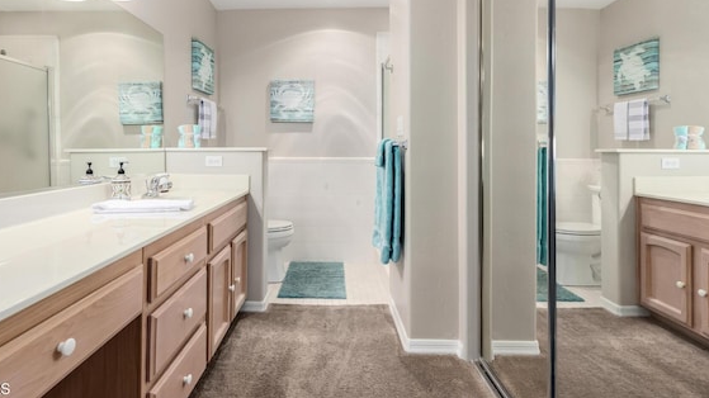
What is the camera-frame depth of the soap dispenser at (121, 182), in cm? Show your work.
Edge pixels: (120, 161), (122, 198)
Physical size across the view ≈ 18.7 cm
Size in pixels = √((122 − 120)² + (198 − 161)²) = 37 px
Focal length ≈ 380 px
Distance = focal length × physical size ÷ size in pixels = 380 × 18.7 ÷ 37 = 192.1 cm
